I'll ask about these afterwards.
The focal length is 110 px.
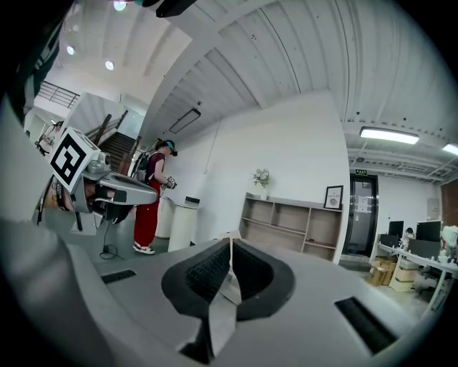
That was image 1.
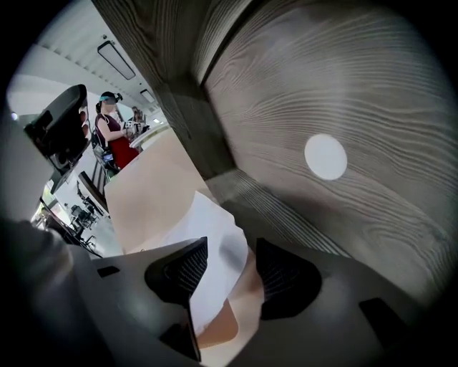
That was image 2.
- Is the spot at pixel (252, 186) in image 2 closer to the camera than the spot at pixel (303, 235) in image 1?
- Yes
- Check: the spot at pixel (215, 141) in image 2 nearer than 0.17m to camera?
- No
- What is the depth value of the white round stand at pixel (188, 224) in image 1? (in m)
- 1.30m
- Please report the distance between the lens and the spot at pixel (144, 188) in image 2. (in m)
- 0.25m
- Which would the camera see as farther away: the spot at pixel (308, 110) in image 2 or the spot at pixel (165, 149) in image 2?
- The spot at pixel (165, 149) in image 2
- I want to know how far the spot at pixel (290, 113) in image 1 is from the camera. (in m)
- 1.21m
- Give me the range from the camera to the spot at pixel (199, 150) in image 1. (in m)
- 2.30m
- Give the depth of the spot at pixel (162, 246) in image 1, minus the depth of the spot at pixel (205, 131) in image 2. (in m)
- 1.03m
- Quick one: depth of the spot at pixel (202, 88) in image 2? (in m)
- 0.24m
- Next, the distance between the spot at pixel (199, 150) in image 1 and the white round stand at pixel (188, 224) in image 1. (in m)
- 1.63m
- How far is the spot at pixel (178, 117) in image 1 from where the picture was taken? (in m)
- 2.35m
